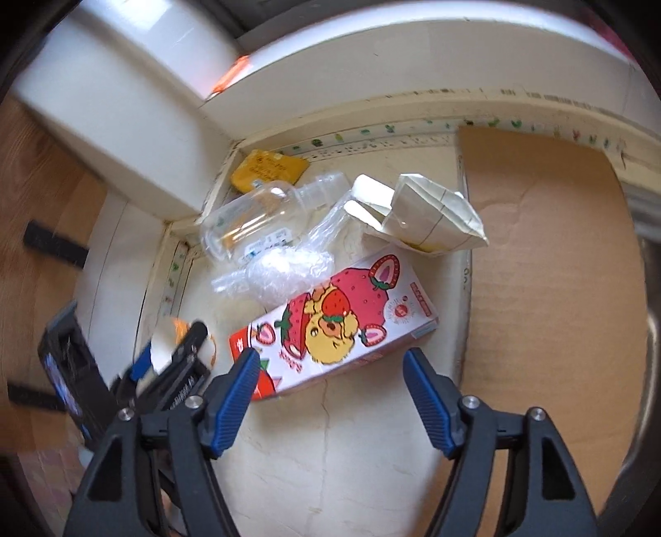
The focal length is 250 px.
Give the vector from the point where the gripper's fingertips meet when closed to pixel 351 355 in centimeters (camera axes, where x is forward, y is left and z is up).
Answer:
(0.3, -1.0, -0.2)

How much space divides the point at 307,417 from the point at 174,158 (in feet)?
0.881

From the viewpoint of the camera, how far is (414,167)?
0.625 ft

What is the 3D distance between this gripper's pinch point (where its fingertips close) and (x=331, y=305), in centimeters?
2.9

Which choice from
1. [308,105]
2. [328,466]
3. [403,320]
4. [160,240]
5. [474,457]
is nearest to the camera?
[474,457]

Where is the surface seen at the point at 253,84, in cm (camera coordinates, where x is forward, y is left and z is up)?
(17.6, 7.3, 18.9)

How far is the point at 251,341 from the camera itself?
16.2 centimetres

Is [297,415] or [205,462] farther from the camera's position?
[297,415]

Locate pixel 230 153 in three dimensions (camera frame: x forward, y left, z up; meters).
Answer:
(0.258, 0.122, 0.157)

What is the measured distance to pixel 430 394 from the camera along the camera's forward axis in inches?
3.19

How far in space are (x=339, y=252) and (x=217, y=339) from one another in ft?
0.487

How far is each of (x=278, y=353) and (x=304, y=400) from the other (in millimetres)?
50

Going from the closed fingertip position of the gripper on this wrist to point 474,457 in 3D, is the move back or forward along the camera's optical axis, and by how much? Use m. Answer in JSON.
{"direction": "back", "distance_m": 0.081}

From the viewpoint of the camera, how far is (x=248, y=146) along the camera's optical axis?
0.250 m

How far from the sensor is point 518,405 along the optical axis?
0.104 m

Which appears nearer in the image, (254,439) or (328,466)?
(328,466)

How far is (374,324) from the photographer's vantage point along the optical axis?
0.434 feet

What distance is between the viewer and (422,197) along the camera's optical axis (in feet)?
0.309

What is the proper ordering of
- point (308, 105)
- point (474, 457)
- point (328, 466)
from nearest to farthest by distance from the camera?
point (474, 457)
point (328, 466)
point (308, 105)

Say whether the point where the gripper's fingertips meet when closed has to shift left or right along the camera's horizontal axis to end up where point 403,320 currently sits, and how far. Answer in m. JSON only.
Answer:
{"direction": "right", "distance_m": 0.036}

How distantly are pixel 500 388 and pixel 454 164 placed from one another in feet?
0.559

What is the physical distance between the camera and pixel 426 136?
19.3cm

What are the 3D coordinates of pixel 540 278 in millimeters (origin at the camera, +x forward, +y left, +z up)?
(118, -131, 3)

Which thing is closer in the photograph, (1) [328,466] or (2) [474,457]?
(2) [474,457]

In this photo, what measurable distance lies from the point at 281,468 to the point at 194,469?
0.155m

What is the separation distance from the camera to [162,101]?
0.533 feet

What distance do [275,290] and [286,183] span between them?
90mm
